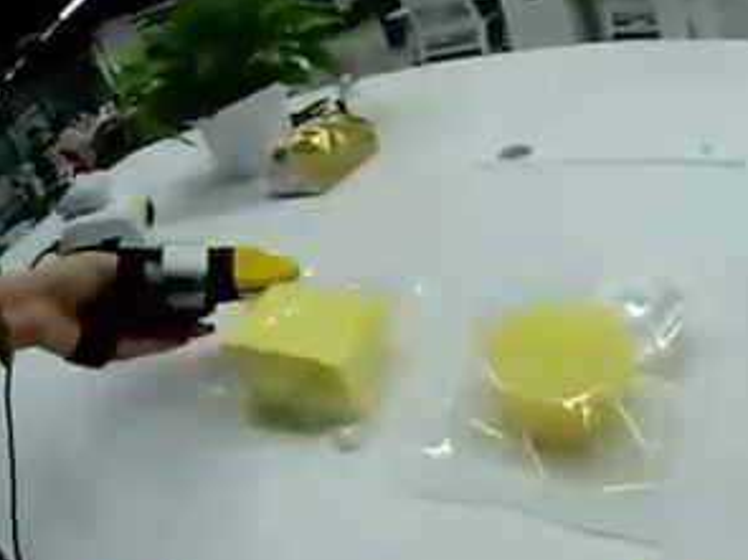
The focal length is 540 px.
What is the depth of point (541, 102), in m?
0.683
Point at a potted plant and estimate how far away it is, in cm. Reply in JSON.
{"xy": [229, 51], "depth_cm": 66.8}
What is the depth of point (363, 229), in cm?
53.0
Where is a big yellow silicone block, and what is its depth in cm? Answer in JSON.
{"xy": [308, 345], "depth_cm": 32.8}
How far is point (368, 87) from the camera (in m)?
1.117
